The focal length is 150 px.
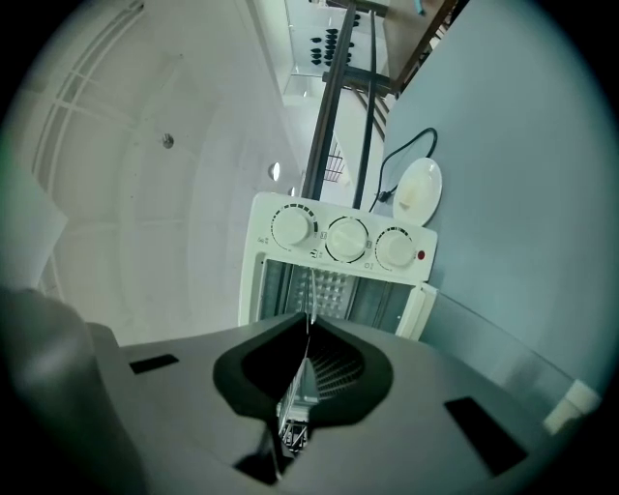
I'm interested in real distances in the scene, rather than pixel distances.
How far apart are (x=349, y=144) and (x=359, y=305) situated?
2.303 metres

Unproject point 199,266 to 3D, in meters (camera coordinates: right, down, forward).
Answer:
(-2.577, 0.476, 2.911)

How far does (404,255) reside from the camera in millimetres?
149

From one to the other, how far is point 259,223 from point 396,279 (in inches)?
7.25

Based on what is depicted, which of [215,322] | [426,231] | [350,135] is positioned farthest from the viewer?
[215,322]

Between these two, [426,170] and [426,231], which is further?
[426,170]

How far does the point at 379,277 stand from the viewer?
0.570ft

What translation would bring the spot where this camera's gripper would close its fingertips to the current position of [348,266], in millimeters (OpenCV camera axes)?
(51, -29, 60)

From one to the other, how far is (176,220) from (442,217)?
3428 millimetres

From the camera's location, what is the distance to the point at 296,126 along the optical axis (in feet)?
10.497

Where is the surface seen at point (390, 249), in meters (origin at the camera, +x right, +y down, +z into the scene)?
(0.088, 0.004, 0.151)

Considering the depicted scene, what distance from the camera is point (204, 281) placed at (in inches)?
120.55

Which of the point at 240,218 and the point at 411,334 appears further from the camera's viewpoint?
the point at 240,218

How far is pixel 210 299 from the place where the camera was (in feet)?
10.605

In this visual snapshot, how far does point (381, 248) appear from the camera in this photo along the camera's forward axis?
0.162 metres

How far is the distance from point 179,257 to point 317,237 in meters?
3.448

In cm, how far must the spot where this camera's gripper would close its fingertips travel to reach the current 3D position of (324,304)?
35.3

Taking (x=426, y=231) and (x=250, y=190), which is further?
(x=250, y=190)

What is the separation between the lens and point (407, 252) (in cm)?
14.8

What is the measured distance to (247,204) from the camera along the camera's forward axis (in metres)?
4.159

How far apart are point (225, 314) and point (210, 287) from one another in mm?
1051

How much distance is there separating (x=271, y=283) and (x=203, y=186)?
3.560 m

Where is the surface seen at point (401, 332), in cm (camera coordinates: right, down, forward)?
(13.5, 12.8, 17.8)

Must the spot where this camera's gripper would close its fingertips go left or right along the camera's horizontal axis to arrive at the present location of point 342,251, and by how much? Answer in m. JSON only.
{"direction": "right", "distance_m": 0.041}

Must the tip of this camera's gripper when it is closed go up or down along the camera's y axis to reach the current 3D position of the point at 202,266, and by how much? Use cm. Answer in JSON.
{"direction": "down", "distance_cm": 43.3}

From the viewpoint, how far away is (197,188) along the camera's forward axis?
2.489 m

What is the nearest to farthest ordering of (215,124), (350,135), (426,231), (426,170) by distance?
(426,231), (426,170), (350,135), (215,124)
